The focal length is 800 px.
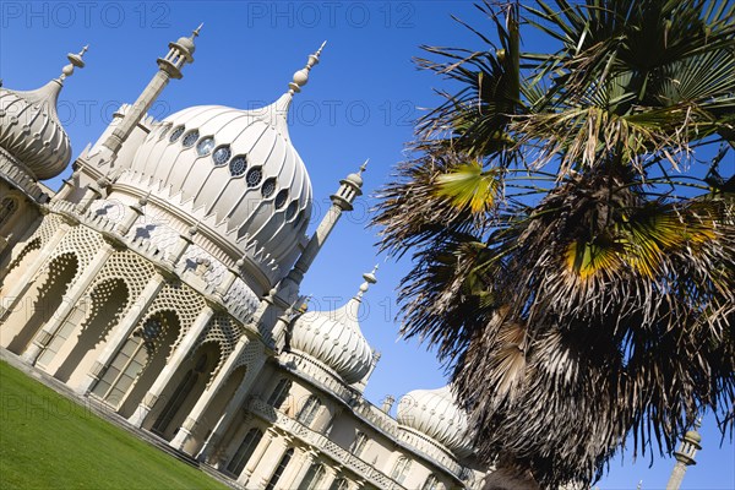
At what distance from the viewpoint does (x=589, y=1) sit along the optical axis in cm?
866

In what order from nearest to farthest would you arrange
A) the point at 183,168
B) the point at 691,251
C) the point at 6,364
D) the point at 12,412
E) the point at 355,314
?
the point at 691,251, the point at 12,412, the point at 6,364, the point at 183,168, the point at 355,314

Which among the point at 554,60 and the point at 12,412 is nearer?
the point at 554,60

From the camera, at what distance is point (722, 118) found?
8445 millimetres

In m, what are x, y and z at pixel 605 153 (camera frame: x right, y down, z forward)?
(2.53, -0.97, 8.46)

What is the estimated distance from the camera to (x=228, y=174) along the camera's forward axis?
37281mm

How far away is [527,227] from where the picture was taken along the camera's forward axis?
353 inches

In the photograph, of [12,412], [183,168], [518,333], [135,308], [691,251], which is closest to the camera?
[691,251]

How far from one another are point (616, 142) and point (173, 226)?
30.2 metres

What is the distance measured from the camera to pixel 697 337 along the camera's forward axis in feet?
26.0

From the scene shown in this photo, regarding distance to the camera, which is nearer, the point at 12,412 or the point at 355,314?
the point at 12,412

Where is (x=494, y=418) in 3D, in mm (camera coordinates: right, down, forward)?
(1418, 1939, 8922)

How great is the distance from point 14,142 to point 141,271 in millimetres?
8061

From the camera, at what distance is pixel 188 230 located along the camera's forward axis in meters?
32.9

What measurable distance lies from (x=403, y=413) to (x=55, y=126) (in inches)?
1039

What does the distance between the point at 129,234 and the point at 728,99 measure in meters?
27.3

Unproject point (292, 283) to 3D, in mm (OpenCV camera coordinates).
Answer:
(-3943, 2020, 41750)

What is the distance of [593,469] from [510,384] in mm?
1226

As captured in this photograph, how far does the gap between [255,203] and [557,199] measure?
3045 cm

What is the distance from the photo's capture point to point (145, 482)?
59.0ft

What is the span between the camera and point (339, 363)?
42.8 metres

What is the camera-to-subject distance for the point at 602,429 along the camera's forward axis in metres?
8.18

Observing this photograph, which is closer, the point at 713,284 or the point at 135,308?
the point at 713,284
